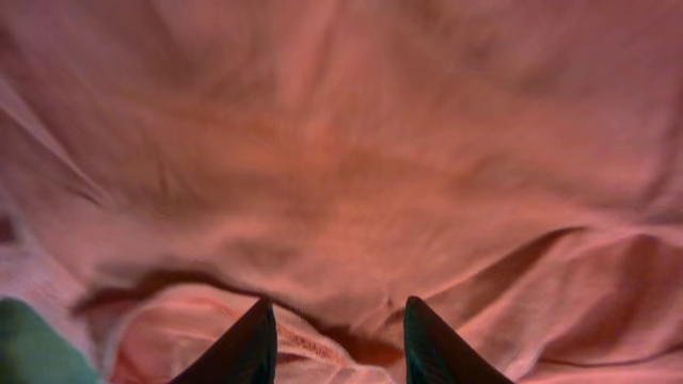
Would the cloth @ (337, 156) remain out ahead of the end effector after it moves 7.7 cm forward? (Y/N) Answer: N
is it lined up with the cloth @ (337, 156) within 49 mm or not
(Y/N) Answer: Y
